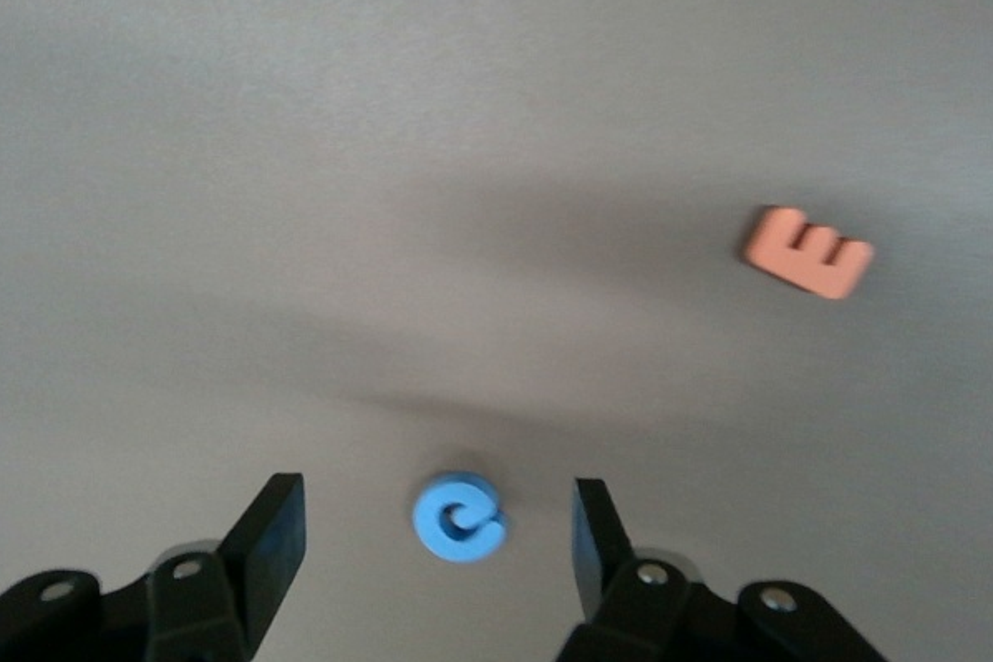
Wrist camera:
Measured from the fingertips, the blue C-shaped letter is 7 centimeters away.
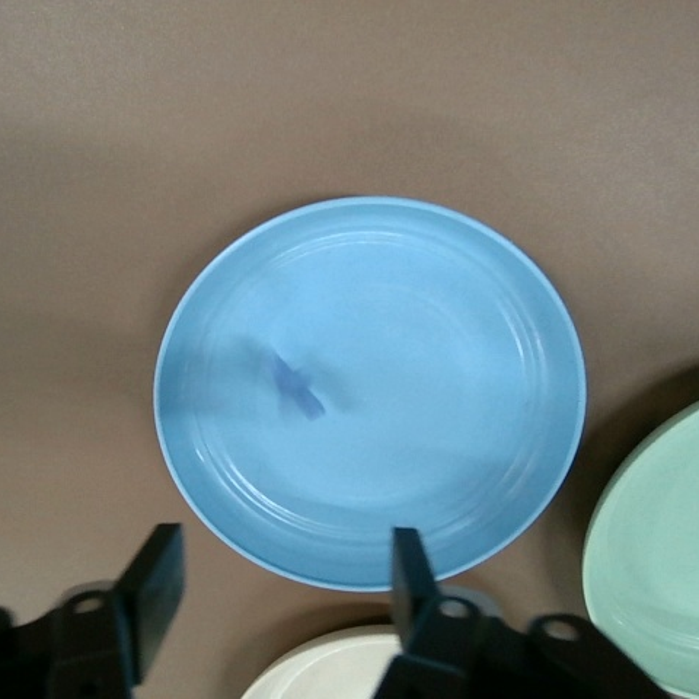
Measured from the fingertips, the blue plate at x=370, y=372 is 13 centimeters away.
